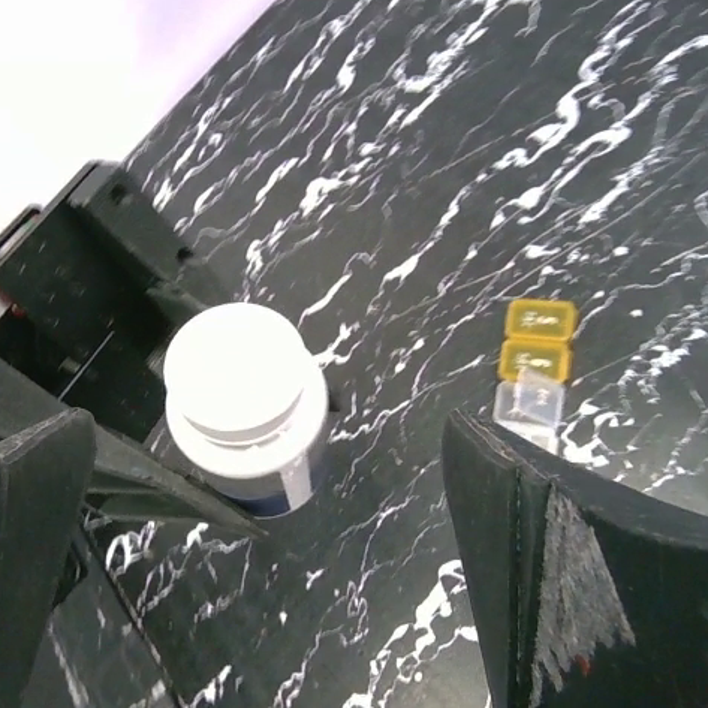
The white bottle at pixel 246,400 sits 0.011 m from the gripper's fingertips.
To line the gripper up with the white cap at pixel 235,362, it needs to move 0.009 m to the left.
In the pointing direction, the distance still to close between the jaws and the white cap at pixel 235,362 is 0.019 m.
